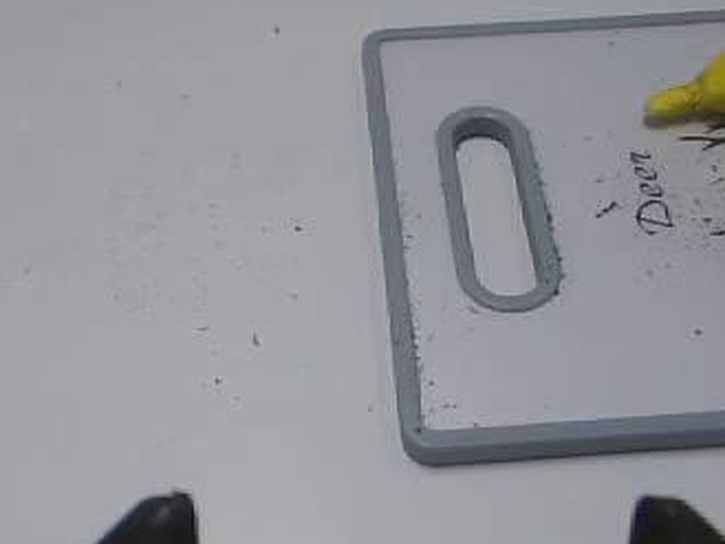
Q1. Compute the depth of the spot at (73, 333) in camera coordinates.
a. 41.1 centimetres
b. 68.7 centimetres
A1. a.

Q2. Find the depth of the spot at (358, 159).
a. 46.6 centimetres
b. 95.8 centimetres
A2. a.

Q3. What's the depth to the spot at (419, 285)?
a. 251.4 centimetres
b. 76.2 centimetres
c. 138.4 centimetres
d. 41.9 centimetres
A3. d.

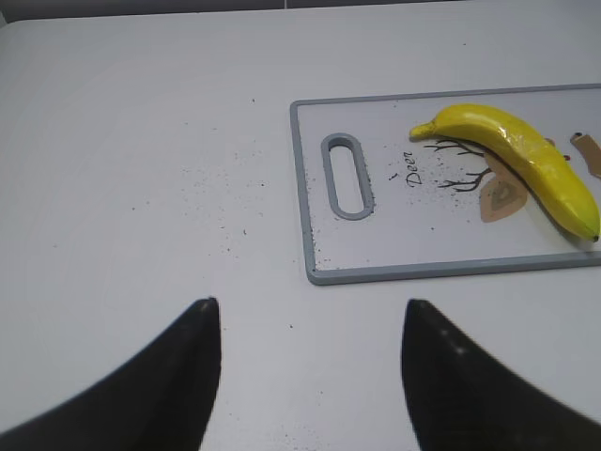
Q4. Compute the depth of the spot at (502, 46) in camera coordinates.
a. 94.8 centimetres
b. 154.2 centimetres
c. 58.3 centimetres
A4. c.

Q5. Find the depth of the spot at (132, 150).
a. 74.5 centimetres
b. 46.8 centimetres
c. 29.3 centimetres
A5. b.

Q6. What's the depth to the spot at (72, 360)?
a. 33.5 centimetres
b. 16.7 centimetres
c. 11.8 centimetres
d. 23.7 centimetres
A6. a.

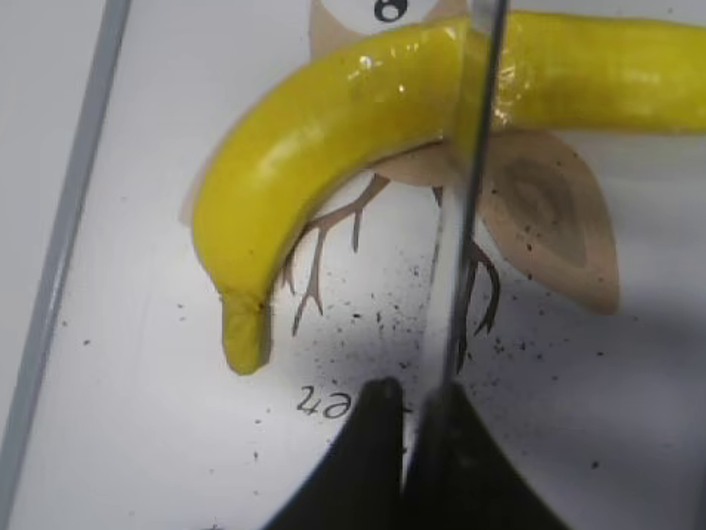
Q7. Compute the depth of the spot at (113, 157) in camera coordinates.
a. 16.6 centimetres
b. 23.9 centimetres
A7. b.

Q8. Find the depth of the spot at (591, 440).
a. 22.4 centimetres
b. 5.2 centimetres
c. 46.5 centimetres
d. 10.8 centimetres
A8. a.

Q9. What's the depth to the spot at (370, 523)?
a. 57.3 centimetres
b. 15.2 centimetres
c. 7.9 centimetres
d. 29.5 centimetres
A9. c.

